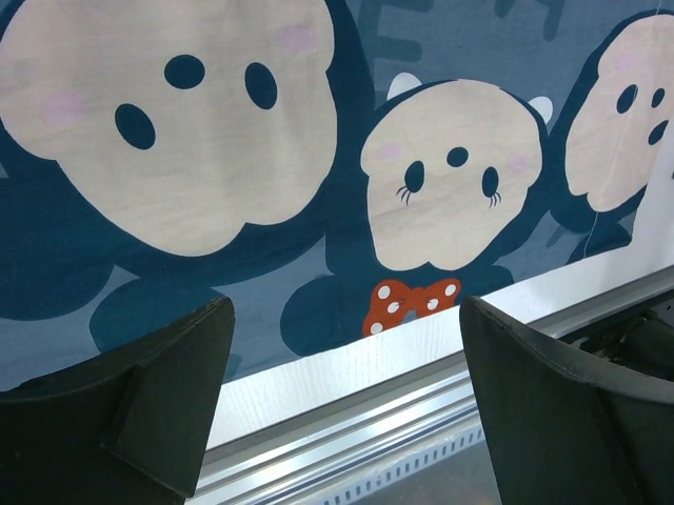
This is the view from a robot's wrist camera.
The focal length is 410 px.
Input: Which is nearer in depth, the surface at (x=150, y=359) or the surface at (x=537, y=165)?
Output: the surface at (x=150, y=359)
Input: For the surface at (x=527, y=32) and the surface at (x=114, y=374), which is farther from the camera?
Output: the surface at (x=527, y=32)
Input: which is deeper the surface at (x=59, y=352) or the surface at (x=532, y=473)
Output: the surface at (x=59, y=352)
Input: Distance between the surface at (x=527, y=32) and the surface at (x=537, y=165) please
Output: approximately 8.9 cm
Input: The surface at (x=248, y=396) is how far from the camera?
Output: approximately 28.8 cm
